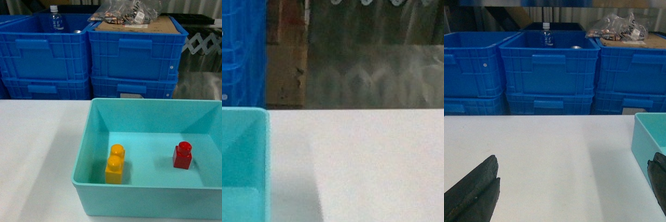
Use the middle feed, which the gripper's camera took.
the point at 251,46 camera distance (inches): 29
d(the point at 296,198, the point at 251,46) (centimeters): 34
